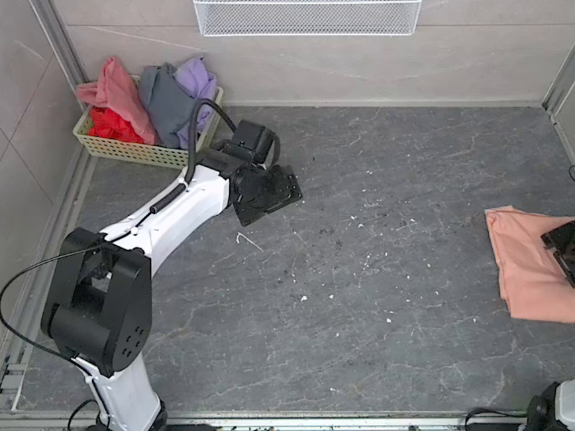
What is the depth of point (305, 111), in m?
1.220
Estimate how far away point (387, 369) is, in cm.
83.5
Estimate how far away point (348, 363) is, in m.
0.836
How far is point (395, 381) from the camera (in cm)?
82.1
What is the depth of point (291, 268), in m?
0.949
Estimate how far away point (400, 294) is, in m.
0.918
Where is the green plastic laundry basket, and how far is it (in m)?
(147, 153), 1.065 m
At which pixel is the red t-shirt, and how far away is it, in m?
(103, 122), 1.011 m
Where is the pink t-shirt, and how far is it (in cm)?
(113, 90), 106.7 cm
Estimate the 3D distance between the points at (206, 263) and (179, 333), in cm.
14.1
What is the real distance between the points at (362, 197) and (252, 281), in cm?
30.0
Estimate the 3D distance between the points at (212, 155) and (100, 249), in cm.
21.1
